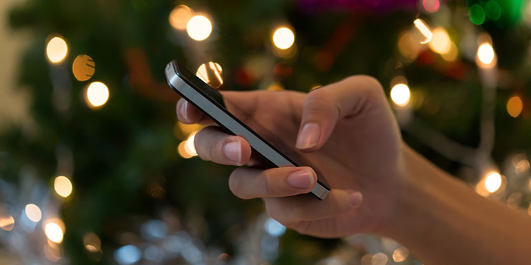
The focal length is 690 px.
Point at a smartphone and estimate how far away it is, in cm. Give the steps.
Position in the image: (238, 122)
Edge pixels: (166, 67), (329, 191)
Apparent size = sqrt((329 - 166)^2 + (191 - 67)^2) = 205 px
Real size ≈ 11.0 cm
Depth = focal length * real size / apparent size = 690 * 11.0 / 205 = 37.0 cm
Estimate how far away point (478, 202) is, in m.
0.503
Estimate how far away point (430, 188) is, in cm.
50.1
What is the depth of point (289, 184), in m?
0.374
